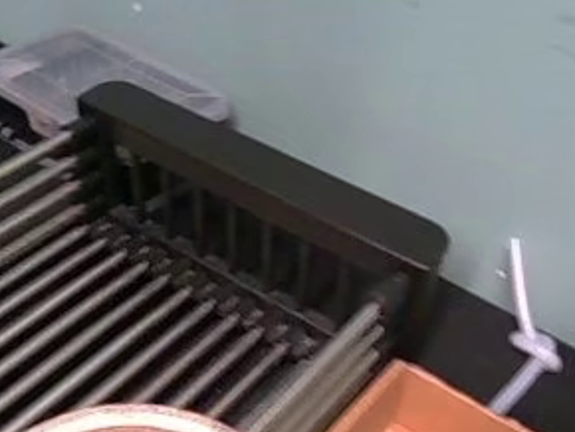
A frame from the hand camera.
the point at <147, 24> depth from viewpoint (cm): 54
the white tape at <114, 421> depth from viewpoint (cm): 18
the point at <177, 320> depth from viewpoint (cm): 41
